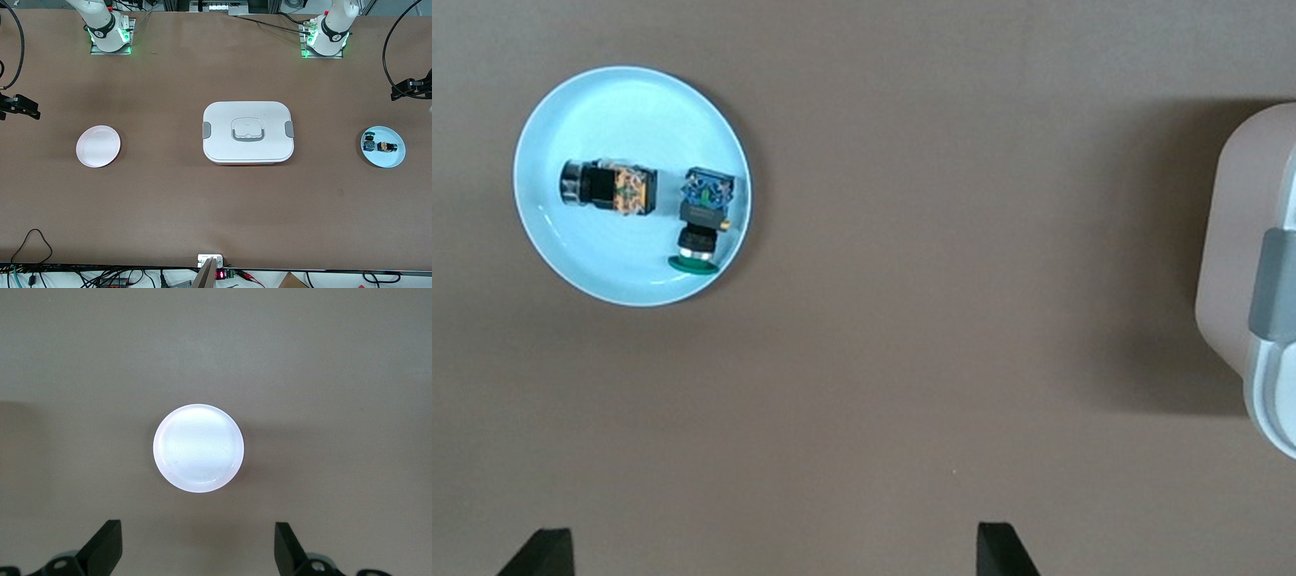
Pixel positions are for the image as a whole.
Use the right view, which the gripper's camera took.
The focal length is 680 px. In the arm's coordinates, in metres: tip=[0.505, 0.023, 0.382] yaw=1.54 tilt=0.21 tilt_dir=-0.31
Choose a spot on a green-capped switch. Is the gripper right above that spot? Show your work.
Green-capped switch: at (704, 224)
Spot straight below the gripper: (838, 216)
Error right in the picture ≈ -0.100 m
Error up in the picture ≈ 0.001 m
Picture right, in the arm's axes = (cos(yaw), sin(yaw)) = (cos(1.54), sin(1.54)) = (0.031, 1.000)
Picture up, in the arm's axes = (-sin(yaw), cos(yaw)) = (-1.000, 0.031)
Move = error right * picture right + error up * picture up = -0.100 * (0.031, 1.000) + 0.001 * (-1.000, 0.031) = (-0.004, -0.100) m
New position = tip + move = (0.505, 0.023) + (-0.004, -0.100) = (0.501, -0.077) m
Length of the move = sqrt((-0.004)^2 + (-0.100)^2) = 0.100 m
Lined up (within 0.02 m)? 0.100 >= 0.02, so no
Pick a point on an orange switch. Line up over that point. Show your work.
Orange switch: at (603, 185)
Spot straight below the gripper: (838, 216)
Error right in the picture ≈ -0.172 m
Error up in the picture ≈ 0.032 m
Picture right, in the arm's axes = (cos(yaw), sin(yaw)) = (cos(1.54), sin(1.54)) = (0.031, 1.000)
Picture up, in the arm's axes = (-sin(yaw), cos(yaw)) = (-1.000, 0.031)
Move = error right * picture right + error up * picture up = -0.172 * (0.031, 1.000) + 0.032 * (-1.000, 0.031) = (-0.037, -0.171) m
New position = tip + move = (0.505, 0.023) + (-0.037, -0.171) = (0.468, -0.148) m
Length of the move = sqrt((-0.037)^2 + (-0.171)^2) = 0.175 m
Lined up to begin with (within 0.02 m)? 0.175 >= 0.02, so no
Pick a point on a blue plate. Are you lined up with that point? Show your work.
Blue plate: at (615, 259)
Spot straight below the gripper: (838, 216)
Error right in the picture ≈ -0.180 m
Error up in the picture ≈ -0.033 m
Picture right, in the arm's axes = (cos(yaw), sin(yaw)) = (cos(1.54), sin(1.54)) = (0.031, 1.000)
Picture up, in the arm's axes = (-sin(yaw), cos(yaw)) = (-1.000, 0.031)
Move = error right * picture right + error up * picture up = -0.180 * (0.031, 1.000) + (-0.033) * (-1.000, 0.031) = (0.027, -0.181) m
New position = tip + move = (0.505, 0.023) + (0.027, -0.181) = (0.532, -0.158) m
Length of the move = sqrt(0.027^2 + (-0.181)^2) = 0.183 m
Lined up (within 0.02 m)? 0.183 >= 0.02, so no
